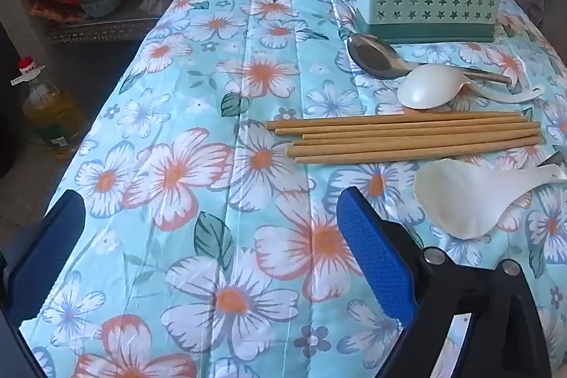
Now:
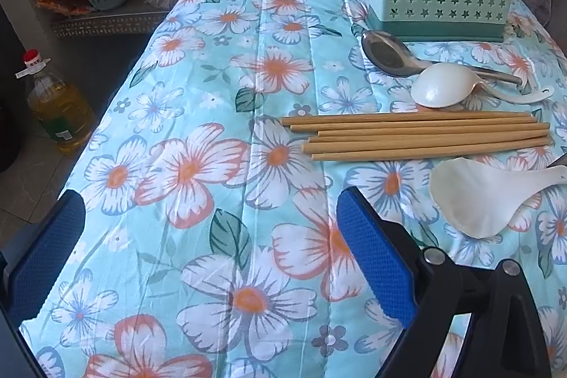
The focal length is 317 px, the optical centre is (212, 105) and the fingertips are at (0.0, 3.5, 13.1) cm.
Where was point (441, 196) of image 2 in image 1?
[426, 198]
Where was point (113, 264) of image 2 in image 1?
[101, 265]
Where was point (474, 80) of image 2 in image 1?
[462, 81]
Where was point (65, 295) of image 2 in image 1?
[55, 296]
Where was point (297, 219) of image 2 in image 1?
[280, 221]
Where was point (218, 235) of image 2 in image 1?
[202, 237]
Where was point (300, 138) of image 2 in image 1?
[285, 141]
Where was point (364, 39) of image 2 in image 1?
[350, 42]
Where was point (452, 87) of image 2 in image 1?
[439, 88]
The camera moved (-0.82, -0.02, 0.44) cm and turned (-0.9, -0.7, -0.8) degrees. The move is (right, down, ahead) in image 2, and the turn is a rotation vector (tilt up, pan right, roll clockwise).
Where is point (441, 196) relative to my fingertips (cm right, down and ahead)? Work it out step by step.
In image 1: (426, 198)
Lens distortion: too large to triangulate
Depth ≈ 15.6 cm
Right of the camera ≈ 14.5 cm
Down from the camera ≈ 5.8 cm
Offset = (right, down, depth) - fingertips = (14.5, 5.8, 15.6) - (0.0, 3.5, 13.1) = (14.5, 2.3, 2.5) cm
If I closed now, would that point be between the fingertips? no
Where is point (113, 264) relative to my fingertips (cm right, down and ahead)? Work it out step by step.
In image 1: (101, 265)
Lens distortion: too large to triangulate
Depth ≈ 16.2 cm
Right of the camera ≈ -5.8 cm
Down from the camera ≈ 9.3 cm
Offset = (right, down, depth) - fingertips = (-5.8, 9.3, 16.2) - (0.0, 3.5, 13.1) = (-5.8, 5.8, 3.1) cm
If I closed now, would that point be between the fingertips? no
